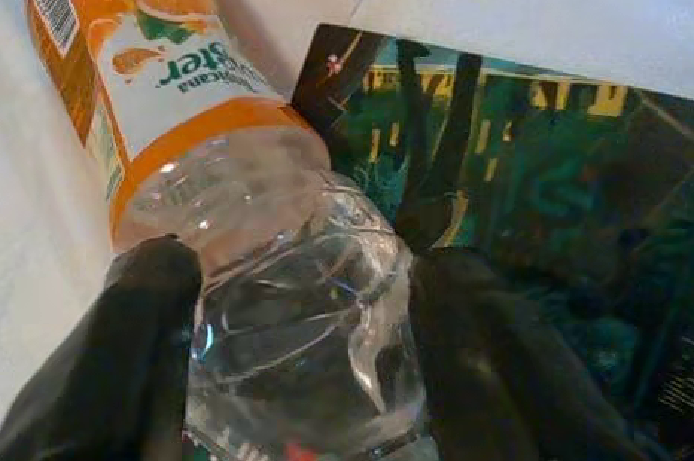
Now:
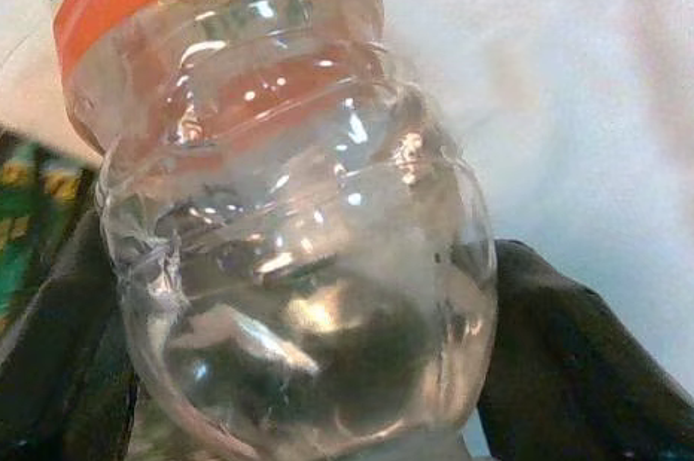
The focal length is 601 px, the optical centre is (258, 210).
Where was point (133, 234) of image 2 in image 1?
moved
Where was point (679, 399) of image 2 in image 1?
on the gripper
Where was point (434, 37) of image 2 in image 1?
out of view
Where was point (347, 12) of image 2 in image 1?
moved
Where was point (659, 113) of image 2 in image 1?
out of view
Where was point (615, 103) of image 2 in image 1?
out of view
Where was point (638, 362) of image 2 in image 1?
on the gripper
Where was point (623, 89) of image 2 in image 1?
out of view
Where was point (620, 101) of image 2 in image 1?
out of view
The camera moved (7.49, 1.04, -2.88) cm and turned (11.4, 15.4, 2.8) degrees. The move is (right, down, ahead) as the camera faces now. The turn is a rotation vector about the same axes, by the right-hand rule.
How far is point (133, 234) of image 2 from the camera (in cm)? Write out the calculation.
Same point in image 1: it moved, so can't triangulate
Depth ≈ 8.0 cm
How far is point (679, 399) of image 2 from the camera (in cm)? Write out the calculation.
Same point in image 1: it moves with the camera, so can't triangulate
Depth ≈ 6.0 cm
